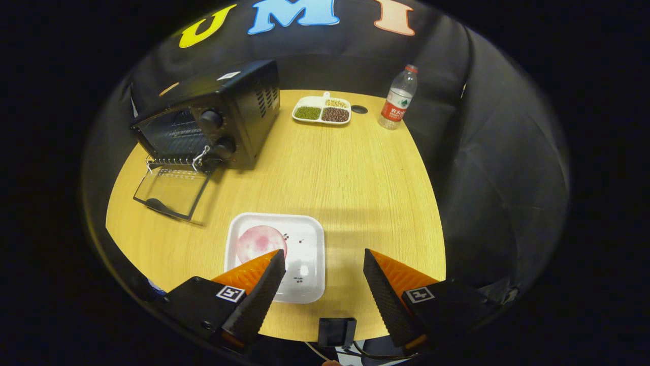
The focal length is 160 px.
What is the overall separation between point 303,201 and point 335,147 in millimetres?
170

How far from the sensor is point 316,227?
24.5 cm

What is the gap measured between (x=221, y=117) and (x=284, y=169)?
0.171 m

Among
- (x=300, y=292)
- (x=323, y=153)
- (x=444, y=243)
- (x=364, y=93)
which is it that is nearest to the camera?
(x=300, y=292)

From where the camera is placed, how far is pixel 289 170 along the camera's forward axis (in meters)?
0.315

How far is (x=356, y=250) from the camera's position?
0.235m

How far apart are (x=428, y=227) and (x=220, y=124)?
410 mm

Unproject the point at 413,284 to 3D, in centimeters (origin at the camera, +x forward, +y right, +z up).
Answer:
(7.4, 5.3, -7.2)

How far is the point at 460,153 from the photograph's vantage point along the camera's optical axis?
48.8cm

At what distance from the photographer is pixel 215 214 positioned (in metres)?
0.243

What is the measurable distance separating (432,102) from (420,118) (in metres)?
0.118

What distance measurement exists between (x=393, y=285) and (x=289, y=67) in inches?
28.42

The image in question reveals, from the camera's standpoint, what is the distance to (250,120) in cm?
24.2

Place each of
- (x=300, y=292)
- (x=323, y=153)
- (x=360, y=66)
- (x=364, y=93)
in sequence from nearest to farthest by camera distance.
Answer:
(x=300, y=292), (x=323, y=153), (x=360, y=66), (x=364, y=93)

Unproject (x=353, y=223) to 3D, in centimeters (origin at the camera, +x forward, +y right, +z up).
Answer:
(26.2, 4.0, -7.1)

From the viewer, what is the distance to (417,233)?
255 mm

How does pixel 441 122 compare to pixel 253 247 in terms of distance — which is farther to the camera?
pixel 441 122

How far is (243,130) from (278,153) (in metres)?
0.123

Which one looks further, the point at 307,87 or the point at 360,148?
the point at 307,87

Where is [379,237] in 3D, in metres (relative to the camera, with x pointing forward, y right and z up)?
(0.250, 0.082, -0.098)

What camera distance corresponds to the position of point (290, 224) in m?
0.248

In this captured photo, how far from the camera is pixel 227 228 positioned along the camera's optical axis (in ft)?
0.752

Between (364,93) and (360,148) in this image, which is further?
(364,93)
